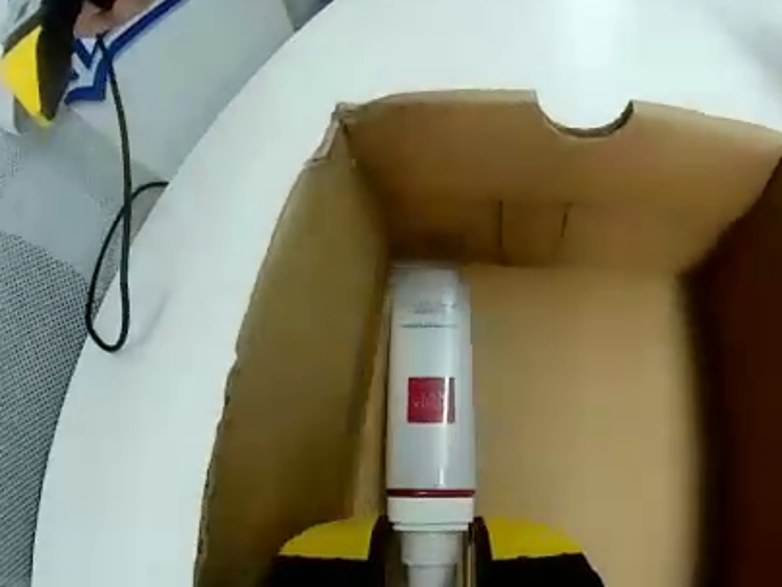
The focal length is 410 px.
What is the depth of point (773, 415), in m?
0.098
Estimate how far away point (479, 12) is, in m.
0.308
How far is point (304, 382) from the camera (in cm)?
10.7
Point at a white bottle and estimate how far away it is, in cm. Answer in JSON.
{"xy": [432, 452], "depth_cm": 12.2}
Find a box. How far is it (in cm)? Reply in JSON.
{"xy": [699, 407], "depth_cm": 13.7}
